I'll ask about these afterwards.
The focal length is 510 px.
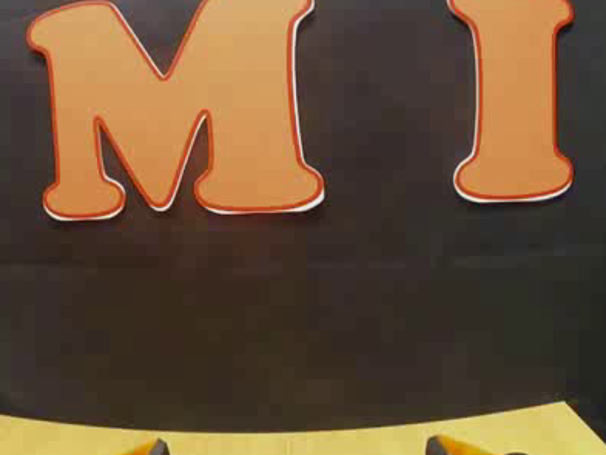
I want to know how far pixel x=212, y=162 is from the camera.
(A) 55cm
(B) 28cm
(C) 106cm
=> (A) 55cm
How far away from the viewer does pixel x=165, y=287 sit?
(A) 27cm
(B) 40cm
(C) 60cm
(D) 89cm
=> (C) 60cm
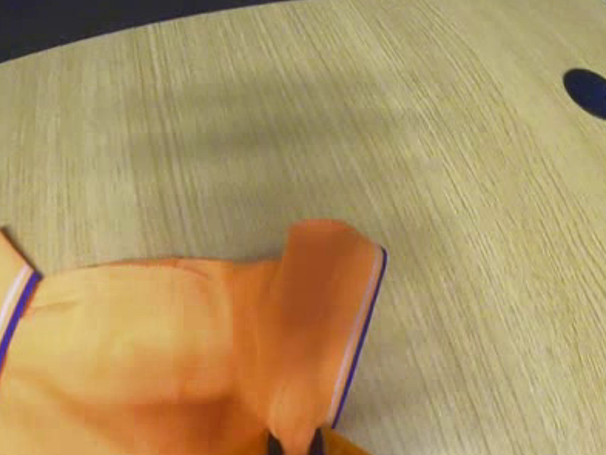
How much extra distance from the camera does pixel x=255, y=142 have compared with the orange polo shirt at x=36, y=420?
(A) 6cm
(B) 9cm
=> (B) 9cm
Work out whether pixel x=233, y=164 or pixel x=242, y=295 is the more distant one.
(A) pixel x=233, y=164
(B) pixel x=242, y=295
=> (A) pixel x=233, y=164
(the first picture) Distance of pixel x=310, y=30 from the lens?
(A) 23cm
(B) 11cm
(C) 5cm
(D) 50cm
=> (D) 50cm
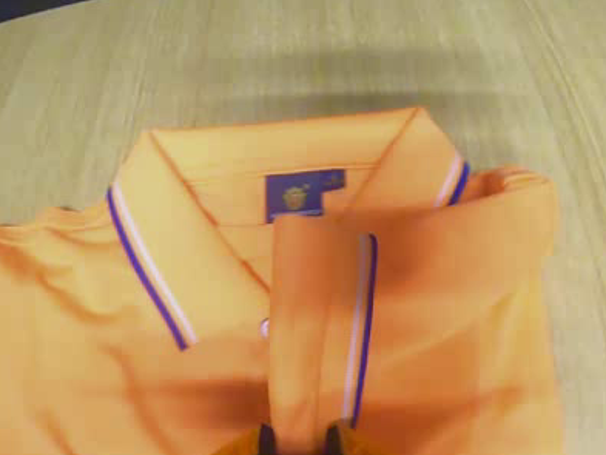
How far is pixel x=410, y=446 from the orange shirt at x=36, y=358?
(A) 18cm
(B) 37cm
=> (A) 18cm
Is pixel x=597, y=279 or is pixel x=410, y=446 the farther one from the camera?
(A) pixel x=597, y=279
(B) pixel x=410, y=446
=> (A) pixel x=597, y=279
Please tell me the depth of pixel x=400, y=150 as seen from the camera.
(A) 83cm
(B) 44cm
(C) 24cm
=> (C) 24cm
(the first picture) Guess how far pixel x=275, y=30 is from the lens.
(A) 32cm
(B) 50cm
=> (B) 50cm
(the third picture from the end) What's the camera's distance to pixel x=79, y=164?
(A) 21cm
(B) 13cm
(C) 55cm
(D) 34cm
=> (C) 55cm
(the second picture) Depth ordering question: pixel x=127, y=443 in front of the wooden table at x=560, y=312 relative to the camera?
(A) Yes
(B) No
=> (A) Yes
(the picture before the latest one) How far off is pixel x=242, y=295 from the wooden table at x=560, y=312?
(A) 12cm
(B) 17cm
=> (B) 17cm
